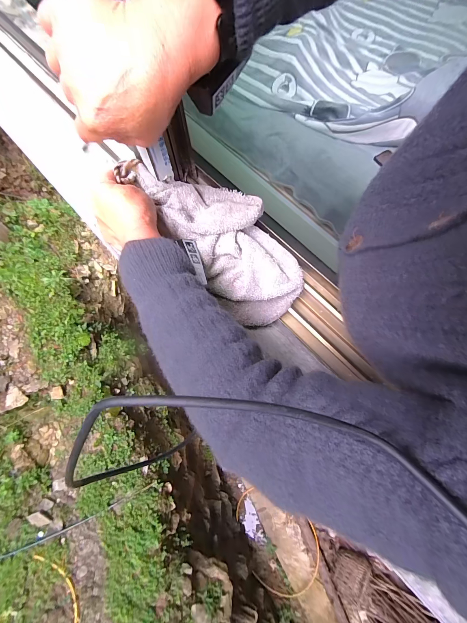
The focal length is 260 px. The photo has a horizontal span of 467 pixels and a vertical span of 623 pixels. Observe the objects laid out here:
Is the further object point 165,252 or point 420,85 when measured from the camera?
point 420,85

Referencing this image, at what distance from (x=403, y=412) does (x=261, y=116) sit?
125.8cm

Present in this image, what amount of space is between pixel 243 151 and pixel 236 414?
126.1 centimetres

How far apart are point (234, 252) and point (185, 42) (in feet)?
0.609

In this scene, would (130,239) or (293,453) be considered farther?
(130,239)

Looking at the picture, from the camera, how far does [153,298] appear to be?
228mm

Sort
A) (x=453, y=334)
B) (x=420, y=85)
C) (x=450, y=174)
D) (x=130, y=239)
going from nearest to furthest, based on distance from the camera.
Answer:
(x=453, y=334) → (x=450, y=174) → (x=130, y=239) → (x=420, y=85)

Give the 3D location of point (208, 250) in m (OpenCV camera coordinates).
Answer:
(-0.031, -0.076, 0.322)

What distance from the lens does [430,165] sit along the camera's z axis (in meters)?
0.183

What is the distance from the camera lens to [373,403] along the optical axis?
0.151 m

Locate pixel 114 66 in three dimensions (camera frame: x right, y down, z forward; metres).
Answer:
(-0.086, -0.177, 0.187)

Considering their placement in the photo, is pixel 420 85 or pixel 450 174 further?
pixel 420 85

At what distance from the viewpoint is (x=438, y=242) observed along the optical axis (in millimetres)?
163

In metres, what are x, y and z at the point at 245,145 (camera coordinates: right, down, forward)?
(0.054, -0.724, 1.127)

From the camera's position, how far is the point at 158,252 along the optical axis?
0.247 metres

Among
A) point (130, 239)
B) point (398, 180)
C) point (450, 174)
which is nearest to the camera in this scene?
point (450, 174)

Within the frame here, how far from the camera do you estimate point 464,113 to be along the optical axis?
0.163m

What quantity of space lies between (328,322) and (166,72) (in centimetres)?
28.4

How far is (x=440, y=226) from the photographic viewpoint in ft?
0.524

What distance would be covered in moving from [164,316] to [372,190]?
0.713 ft

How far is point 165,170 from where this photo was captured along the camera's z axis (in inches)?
13.20

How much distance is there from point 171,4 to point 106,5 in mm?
47

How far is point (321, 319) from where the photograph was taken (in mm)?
325
